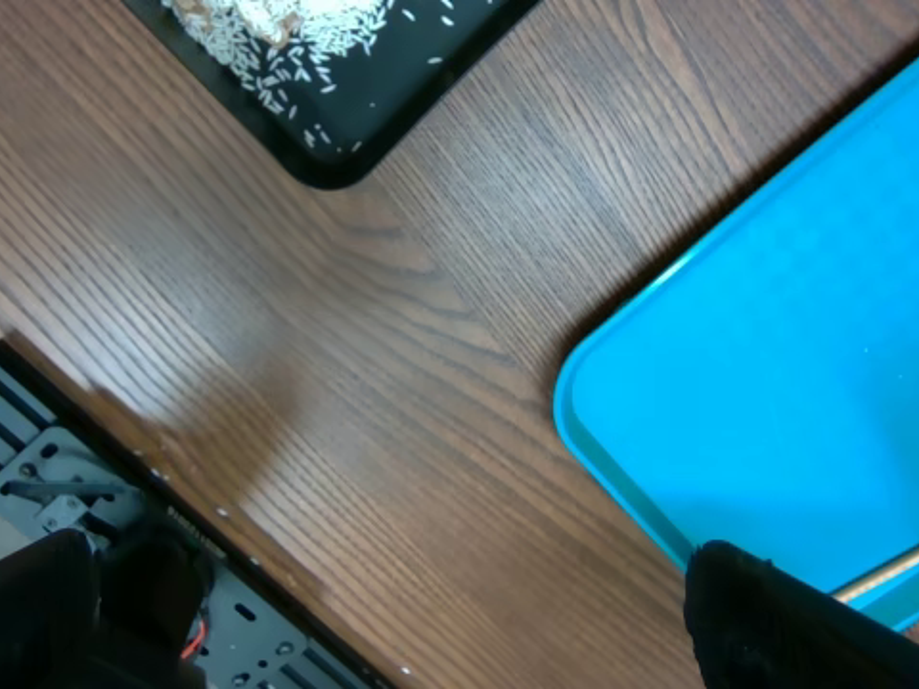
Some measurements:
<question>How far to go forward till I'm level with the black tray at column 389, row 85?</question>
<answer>In the gripper's forward direction, the gap from the tips to the black tray at column 389, row 85 measures 10.1 inches.</answer>
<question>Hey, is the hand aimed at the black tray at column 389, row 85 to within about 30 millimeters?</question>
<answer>No.</answer>
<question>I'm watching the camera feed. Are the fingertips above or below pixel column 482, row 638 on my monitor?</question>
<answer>In the image, the fingertips are above pixel column 482, row 638.</answer>
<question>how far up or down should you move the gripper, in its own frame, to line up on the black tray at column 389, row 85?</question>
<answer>The gripper's vertical error to the black tray at column 389, row 85, expressed in its own frame, is 2.1 inches up.</answer>
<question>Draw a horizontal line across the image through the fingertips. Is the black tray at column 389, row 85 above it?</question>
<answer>Yes.</answer>
